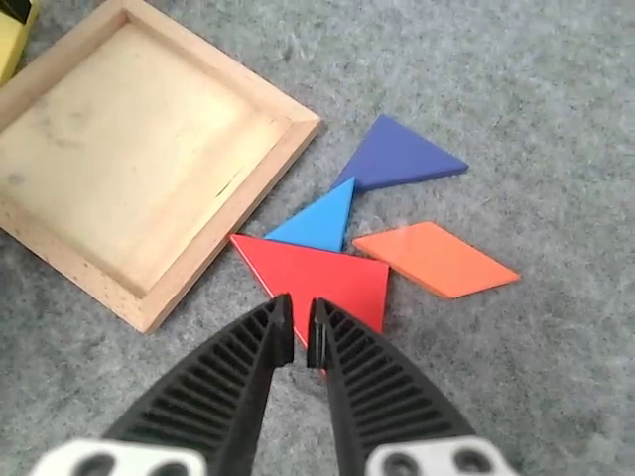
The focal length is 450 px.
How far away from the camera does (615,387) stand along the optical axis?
0.625ft

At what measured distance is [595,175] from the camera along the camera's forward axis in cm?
22.4

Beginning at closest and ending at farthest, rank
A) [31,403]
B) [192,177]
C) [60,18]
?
[31,403] < [192,177] < [60,18]

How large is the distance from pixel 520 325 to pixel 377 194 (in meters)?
0.085

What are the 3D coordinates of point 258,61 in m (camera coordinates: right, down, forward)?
(-0.035, -0.089, 0.227)

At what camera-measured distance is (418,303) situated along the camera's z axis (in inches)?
7.66

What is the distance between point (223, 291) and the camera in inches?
7.46

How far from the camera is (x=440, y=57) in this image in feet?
0.780

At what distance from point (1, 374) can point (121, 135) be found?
0.361ft

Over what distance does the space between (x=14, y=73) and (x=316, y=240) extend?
16.8 cm

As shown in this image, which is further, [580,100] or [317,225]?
[580,100]

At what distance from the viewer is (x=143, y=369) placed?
0.177 metres

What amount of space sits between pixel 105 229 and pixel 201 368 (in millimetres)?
120

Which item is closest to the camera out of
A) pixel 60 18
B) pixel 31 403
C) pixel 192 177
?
pixel 31 403

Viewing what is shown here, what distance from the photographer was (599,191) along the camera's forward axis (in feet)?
0.723

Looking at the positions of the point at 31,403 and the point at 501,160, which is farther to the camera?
the point at 501,160

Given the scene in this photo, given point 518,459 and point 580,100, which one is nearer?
point 518,459

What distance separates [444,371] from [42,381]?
0.159 m

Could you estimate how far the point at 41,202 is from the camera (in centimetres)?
19.2

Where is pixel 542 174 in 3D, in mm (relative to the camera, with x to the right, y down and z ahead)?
(106, -32, 220)

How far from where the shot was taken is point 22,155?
7.83 inches

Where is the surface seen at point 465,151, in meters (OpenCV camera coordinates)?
(0.068, -0.043, 0.221)

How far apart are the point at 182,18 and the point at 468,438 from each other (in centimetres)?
23.5
